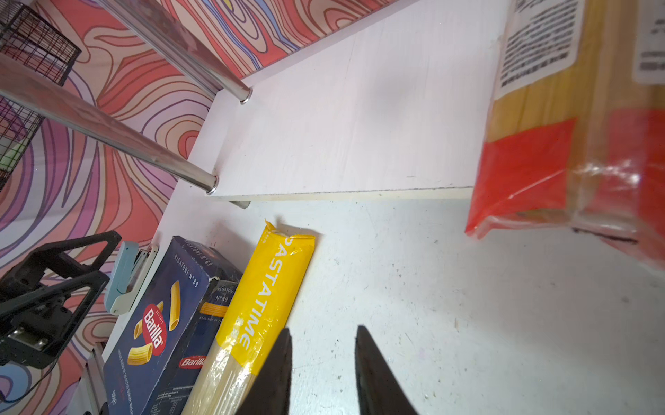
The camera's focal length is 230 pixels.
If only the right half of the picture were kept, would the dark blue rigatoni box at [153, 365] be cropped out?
yes
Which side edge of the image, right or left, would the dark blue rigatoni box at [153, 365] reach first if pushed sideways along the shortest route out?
left
